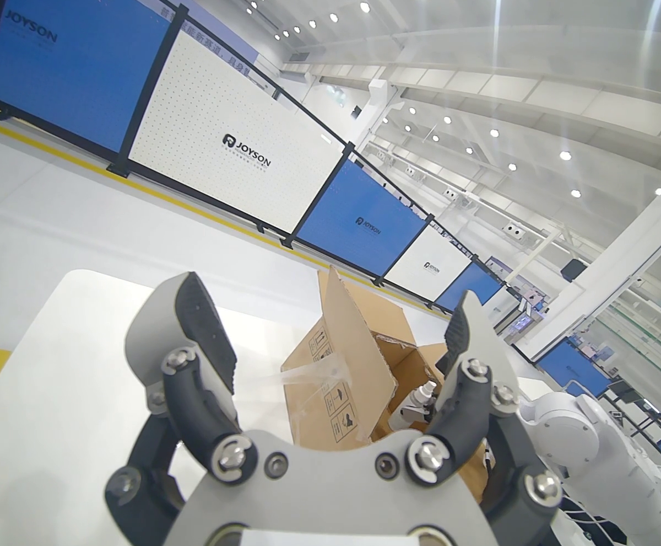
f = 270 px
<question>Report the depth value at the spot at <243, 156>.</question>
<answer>Approximately 2.17 metres</answer>
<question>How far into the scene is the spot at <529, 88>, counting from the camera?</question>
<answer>Approximately 7.05 metres</answer>
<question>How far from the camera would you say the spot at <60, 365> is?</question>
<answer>Approximately 0.32 metres</answer>
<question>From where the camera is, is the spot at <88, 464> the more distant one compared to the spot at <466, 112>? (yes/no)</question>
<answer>No</answer>
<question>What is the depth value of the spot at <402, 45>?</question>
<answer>Approximately 8.92 metres</answer>
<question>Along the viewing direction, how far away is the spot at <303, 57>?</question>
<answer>Approximately 9.90 metres</answer>
